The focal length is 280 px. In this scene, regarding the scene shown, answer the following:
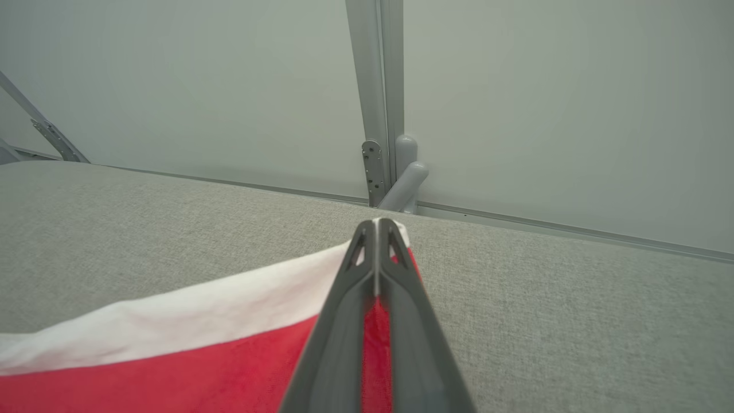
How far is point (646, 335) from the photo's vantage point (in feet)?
0.512

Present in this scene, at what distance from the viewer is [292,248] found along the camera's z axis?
221mm

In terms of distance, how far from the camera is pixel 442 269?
0.651 ft

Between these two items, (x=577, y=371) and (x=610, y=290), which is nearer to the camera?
(x=577, y=371)

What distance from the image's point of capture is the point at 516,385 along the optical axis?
14.2 cm

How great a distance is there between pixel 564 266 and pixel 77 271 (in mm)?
366

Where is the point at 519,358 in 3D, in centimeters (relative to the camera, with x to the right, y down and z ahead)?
(8.4, 8.4, 15.2)

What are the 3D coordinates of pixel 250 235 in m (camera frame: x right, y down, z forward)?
(-0.096, 0.026, 0.234)

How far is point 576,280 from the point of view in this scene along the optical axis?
0.187 meters

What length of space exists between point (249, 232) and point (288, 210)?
0.038 m

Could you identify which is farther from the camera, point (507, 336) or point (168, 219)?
point (168, 219)

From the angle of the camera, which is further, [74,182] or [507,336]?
[74,182]

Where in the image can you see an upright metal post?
[376, 86]

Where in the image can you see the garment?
(172,343)

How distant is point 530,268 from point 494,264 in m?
0.025

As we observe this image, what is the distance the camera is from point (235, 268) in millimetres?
207

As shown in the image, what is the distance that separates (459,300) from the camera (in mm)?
180

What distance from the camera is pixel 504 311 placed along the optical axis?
6.81 inches

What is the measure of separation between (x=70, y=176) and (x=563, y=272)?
521 millimetres
